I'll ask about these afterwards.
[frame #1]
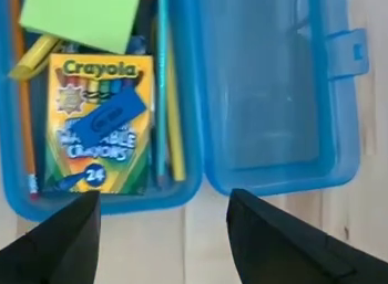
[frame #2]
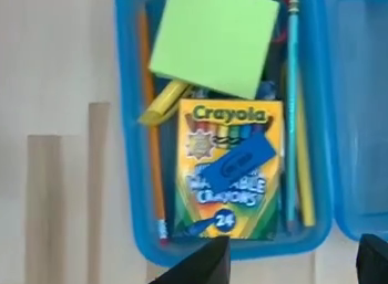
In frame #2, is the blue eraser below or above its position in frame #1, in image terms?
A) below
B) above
A) below
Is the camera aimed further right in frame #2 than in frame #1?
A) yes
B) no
B) no
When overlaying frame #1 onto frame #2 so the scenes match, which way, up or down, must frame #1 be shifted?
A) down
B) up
A) down
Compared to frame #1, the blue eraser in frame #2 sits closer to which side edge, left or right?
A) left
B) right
B) right
